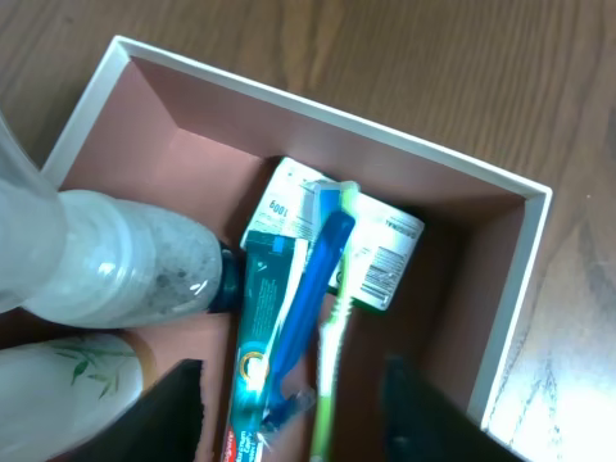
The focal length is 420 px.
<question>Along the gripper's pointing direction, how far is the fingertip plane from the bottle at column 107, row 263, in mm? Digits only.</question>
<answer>34</answer>
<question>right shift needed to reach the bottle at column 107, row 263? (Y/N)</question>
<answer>N</answer>
